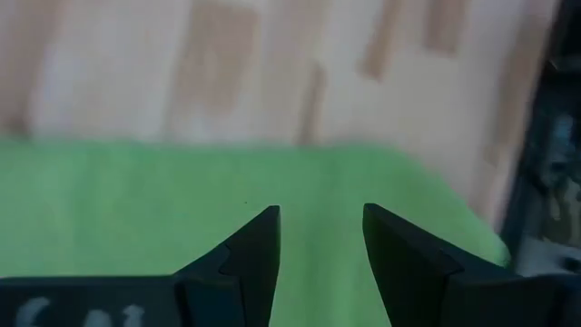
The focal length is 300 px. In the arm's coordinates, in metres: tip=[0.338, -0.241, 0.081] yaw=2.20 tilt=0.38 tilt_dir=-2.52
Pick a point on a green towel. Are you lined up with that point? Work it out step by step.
Green towel: at (118, 209)
Spot straight below the gripper: (309, 199)
Offset right in the picture ≈ -0.129 m
Offset up in the picture ≈ -0.007 m
Picture right, in the arm's axes = (cos(yaw), sin(yaw)) = (cos(2.20), sin(2.20)) = (-0.589, 0.808)
Picture up, in the arm's axes = (-sin(yaw), cos(yaw)) = (-0.808, -0.589)
Move = offset right × picture right + offset up × picture up = -0.129 × (-0.589, 0.808) + (-0.007) × (-0.808, -0.589) = (0.082, -0.100) m
Target = tip + move = (0.338, -0.241) + (0.082, -0.100) = (0.420, -0.341) m
Distance to move = √(0.082² + (-0.100)²) = 0.129 m
Lined up (within 0.02 m)? 0.129 ≥ 0.02, so no
